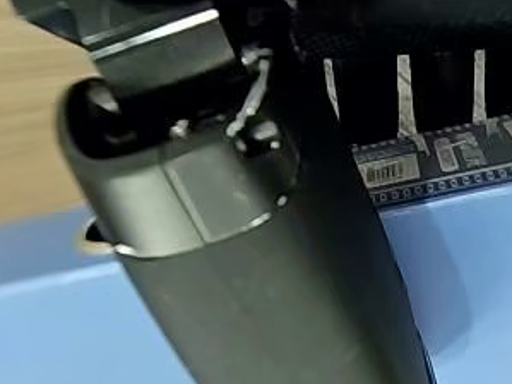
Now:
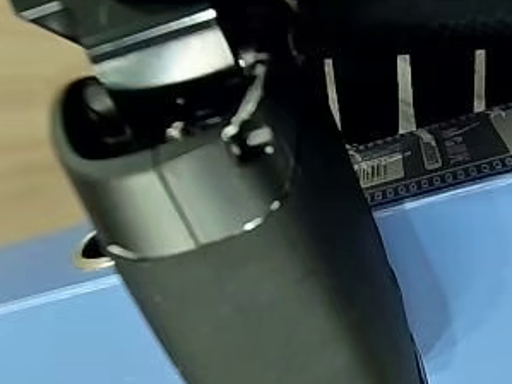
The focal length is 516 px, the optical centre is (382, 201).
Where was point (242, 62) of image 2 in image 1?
on the gripper
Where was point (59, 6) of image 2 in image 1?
on the gripper
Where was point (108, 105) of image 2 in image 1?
on the gripper
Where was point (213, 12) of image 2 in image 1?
on the gripper
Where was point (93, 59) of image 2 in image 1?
on the gripper
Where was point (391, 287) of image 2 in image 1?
on the gripper
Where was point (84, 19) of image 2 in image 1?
on the gripper
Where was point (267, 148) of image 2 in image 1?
on the gripper
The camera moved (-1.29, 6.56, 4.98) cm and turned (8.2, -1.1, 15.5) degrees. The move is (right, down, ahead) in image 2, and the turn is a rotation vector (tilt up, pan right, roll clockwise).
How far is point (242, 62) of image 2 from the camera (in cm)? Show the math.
Match in image 1: it moves with the camera, so can't triangulate
Depth by eye ≈ 5.5 cm
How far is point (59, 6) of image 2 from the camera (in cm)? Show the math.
Match in image 1: it moves with the camera, so can't triangulate
Depth by eye ≈ 5.5 cm
